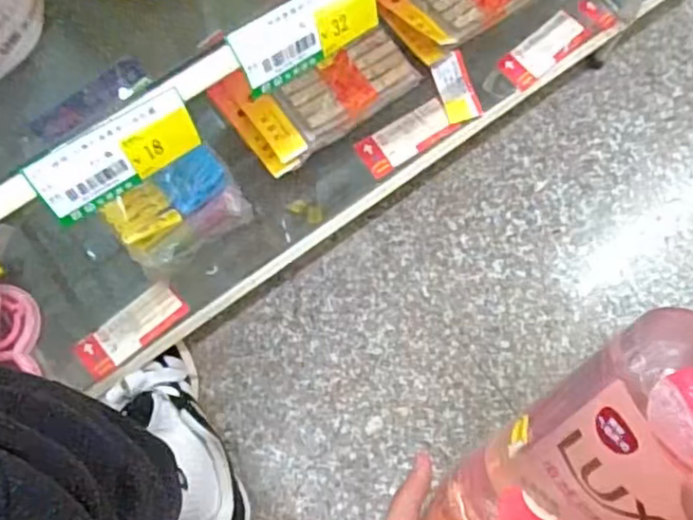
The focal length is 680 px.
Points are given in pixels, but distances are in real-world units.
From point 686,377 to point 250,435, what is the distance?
538mm

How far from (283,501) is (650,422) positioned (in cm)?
50.6

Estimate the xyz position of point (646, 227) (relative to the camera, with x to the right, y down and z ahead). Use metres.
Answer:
(0.334, -0.036, 0.755)

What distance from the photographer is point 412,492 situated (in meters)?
0.366

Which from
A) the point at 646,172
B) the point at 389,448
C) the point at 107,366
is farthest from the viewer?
the point at 646,172

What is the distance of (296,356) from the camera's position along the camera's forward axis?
2.360ft

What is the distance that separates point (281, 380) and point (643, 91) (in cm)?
53.3

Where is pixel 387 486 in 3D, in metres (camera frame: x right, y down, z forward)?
(0.042, 0.228, 0.682)

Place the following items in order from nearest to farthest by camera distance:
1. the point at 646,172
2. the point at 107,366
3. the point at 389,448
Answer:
the point at 107,366, the point at 389,448, the point at 646,172

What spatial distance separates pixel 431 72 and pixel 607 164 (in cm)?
24.1

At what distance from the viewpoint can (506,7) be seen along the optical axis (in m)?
0.691

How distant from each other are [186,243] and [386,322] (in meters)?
0.236

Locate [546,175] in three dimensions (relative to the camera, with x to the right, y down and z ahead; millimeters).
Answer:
(227, -96, 770)

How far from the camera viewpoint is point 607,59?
79.9 centimetres

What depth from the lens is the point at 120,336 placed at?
625mm

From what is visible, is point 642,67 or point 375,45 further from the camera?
point 642,67

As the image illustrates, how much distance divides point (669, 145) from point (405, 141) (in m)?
0.326

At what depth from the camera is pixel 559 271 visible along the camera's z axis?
0.747 meters

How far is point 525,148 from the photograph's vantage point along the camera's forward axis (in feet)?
2.555

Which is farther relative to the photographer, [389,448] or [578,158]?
[578,158]

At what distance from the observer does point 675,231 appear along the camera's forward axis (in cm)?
75.3

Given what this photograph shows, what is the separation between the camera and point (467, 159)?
2.549 ft
